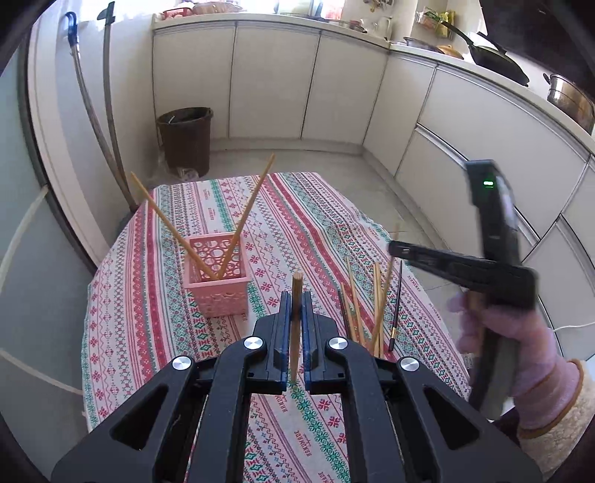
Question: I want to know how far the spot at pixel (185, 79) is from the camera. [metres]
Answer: 0.795 metres

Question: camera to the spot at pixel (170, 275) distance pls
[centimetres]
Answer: 34.1 centimetres

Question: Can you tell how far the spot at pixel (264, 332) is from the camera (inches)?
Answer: 3.5 inches

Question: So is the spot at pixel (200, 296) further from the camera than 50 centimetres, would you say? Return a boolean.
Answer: False

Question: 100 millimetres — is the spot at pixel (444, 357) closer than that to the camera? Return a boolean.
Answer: False

